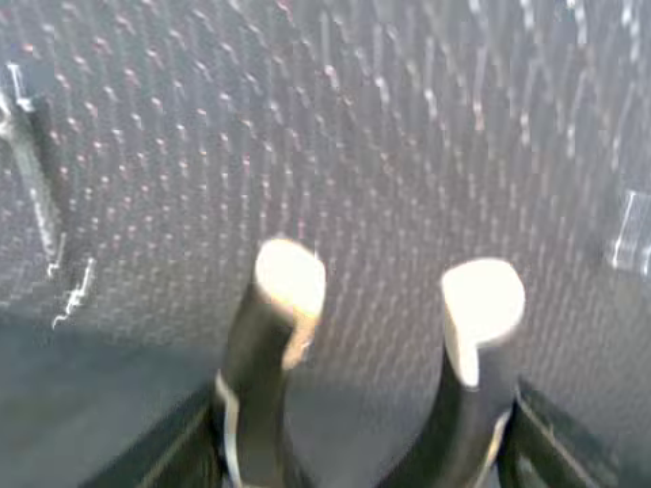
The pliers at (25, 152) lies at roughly 0.287 metres from the camera.
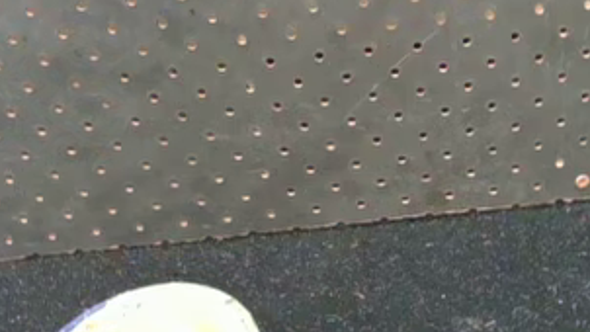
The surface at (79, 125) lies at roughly 0.359 metres from the camera.
